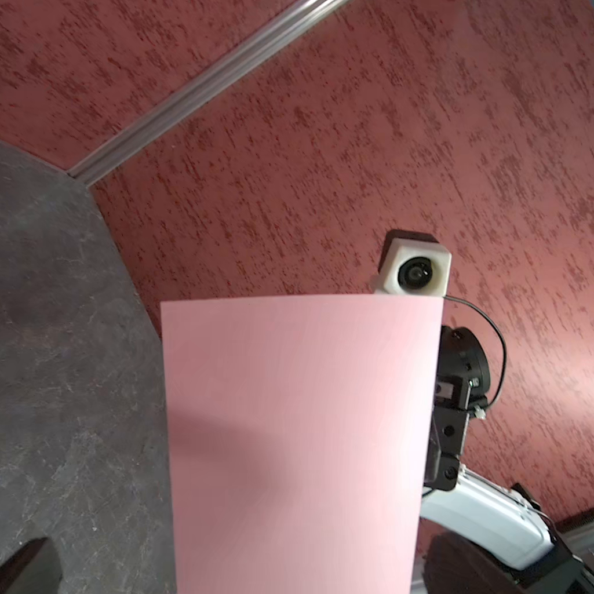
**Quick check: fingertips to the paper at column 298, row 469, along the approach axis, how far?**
0.017 meters

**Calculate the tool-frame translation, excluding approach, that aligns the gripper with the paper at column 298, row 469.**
Right 0.015 meters, up 0.009 meters

